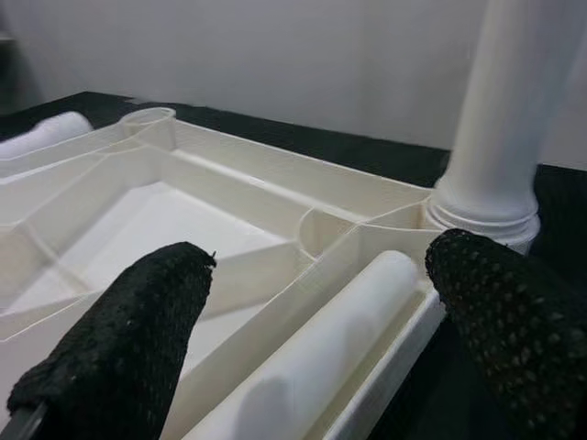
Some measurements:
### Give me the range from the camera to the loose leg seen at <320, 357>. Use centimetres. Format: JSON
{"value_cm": 13}

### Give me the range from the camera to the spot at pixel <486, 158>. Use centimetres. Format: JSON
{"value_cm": 17}

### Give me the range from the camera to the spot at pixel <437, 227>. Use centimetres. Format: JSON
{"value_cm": 19}

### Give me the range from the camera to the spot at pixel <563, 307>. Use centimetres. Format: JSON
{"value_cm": 6}

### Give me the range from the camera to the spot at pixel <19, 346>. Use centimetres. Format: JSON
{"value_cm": 16}

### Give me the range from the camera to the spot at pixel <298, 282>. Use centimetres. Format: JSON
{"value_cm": 17}

